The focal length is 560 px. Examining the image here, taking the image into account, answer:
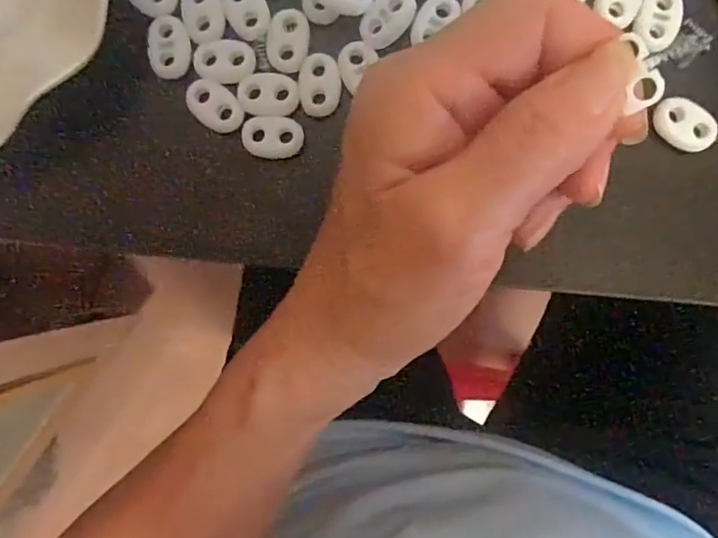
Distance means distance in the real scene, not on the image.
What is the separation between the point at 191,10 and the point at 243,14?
19 mm

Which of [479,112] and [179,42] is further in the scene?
[179,42]

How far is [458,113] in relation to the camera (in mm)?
135

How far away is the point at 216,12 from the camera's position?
206 mm

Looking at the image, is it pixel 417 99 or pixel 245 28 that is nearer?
pixel 417 99

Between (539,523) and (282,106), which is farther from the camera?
(539,523)

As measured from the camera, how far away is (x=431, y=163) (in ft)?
0.445

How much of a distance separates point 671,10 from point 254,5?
15.0 centimetres

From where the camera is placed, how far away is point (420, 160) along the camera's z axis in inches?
5.33

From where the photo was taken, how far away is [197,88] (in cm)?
20.5

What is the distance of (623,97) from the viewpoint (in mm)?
136

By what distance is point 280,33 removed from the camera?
20.4 cm

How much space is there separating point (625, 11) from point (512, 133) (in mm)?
112

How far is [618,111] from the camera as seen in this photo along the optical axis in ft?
0.451

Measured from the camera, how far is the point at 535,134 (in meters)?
0.126

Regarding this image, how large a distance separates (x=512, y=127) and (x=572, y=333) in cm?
29.4

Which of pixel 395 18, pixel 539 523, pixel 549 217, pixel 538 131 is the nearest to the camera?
pixel 538 131

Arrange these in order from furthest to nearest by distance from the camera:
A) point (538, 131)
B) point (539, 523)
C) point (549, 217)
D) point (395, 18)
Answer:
point (539, 523), point (395, 18), point (549, 217), point (538, 131)

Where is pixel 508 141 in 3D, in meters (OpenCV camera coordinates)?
(0.034, -0.029, 0.127)

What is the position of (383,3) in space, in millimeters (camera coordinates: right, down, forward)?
(9, -96, 201)

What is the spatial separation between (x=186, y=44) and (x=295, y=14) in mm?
42

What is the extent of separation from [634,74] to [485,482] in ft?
0.716

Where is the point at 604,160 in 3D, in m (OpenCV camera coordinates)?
(0.068, -0.030, 0.155)
